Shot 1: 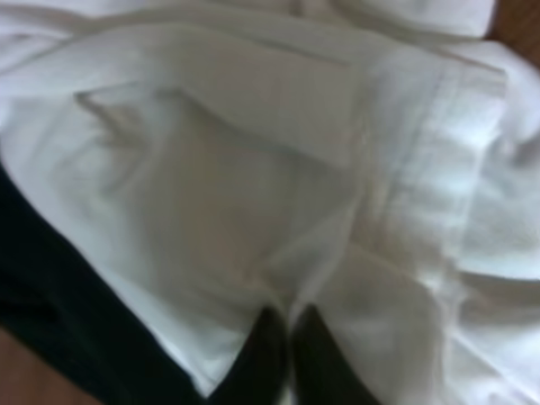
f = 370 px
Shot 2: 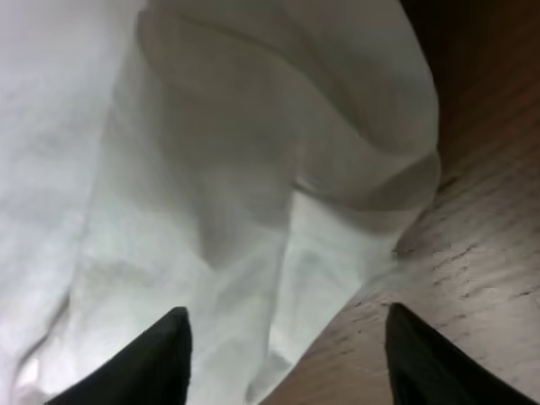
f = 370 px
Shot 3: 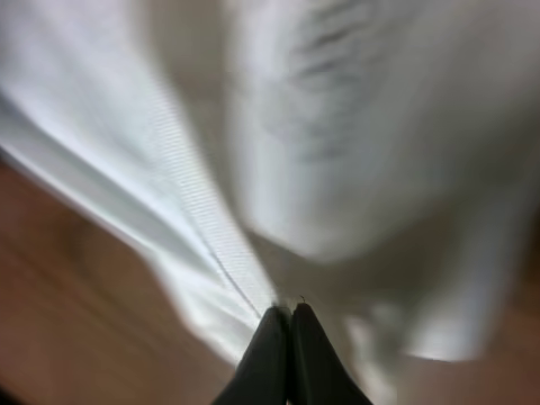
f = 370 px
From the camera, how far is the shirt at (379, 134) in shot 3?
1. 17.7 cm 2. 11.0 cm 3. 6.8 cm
2
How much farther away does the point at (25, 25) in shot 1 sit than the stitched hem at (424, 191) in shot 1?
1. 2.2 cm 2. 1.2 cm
1
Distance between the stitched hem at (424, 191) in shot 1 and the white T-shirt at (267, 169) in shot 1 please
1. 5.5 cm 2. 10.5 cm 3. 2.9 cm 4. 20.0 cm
1
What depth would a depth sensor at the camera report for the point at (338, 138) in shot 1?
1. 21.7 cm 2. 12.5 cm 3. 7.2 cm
2
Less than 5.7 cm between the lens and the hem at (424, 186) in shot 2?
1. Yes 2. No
2
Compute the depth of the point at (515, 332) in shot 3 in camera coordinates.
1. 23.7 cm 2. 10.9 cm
2
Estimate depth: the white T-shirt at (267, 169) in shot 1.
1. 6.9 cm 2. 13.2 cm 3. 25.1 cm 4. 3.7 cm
2
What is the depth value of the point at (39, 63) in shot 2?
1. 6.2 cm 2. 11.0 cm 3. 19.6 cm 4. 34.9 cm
2
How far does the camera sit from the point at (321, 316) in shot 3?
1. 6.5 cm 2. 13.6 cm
2
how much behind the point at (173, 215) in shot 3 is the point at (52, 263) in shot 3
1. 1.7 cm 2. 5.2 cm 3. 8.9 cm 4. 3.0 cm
2
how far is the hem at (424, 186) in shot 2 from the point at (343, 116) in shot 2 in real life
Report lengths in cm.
2.8 cm.
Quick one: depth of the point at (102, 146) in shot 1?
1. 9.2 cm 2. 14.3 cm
2
